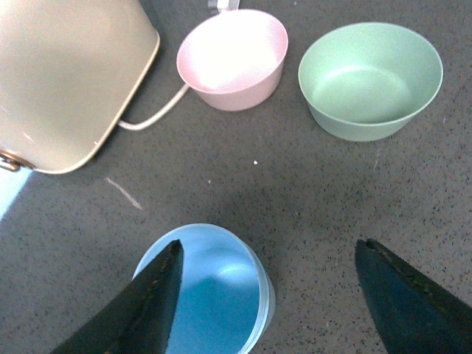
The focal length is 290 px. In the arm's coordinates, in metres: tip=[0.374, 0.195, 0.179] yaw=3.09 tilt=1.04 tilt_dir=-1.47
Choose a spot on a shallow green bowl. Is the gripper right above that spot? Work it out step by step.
Shallow green bowl: pixel (369, 80)
Where the gripper would land: (291, 298)
Offset right in the picture ≈ 0.092 m
Offset up in the picture ≈ 0.197 m
Picture right, in the arm's axes = (cos(yaw), sin(yaw)) = (cos(3.09), sin(3.09)) = (-0.999, 0.052)
Picture up, in the arm's axes = (-sin(yaw), cos(yaw)) = (-0.052, -0.999)
Move = offset right · picture right + offset up · picture up = 0.092 · (-0.999, 0.052) + 0.197 · (-0.052, -0.999) = (-0.102, -0.192) m
New position = tip + move = (0.374, 0.195) + (-0.102, -0.192) = (0.272, 0.003) m
Distance to move = √((-0.102)² + (-0.192)²) = 0.217 m
Lined up (within 0.02 m)? 0.217 ≥ 0.02, so no
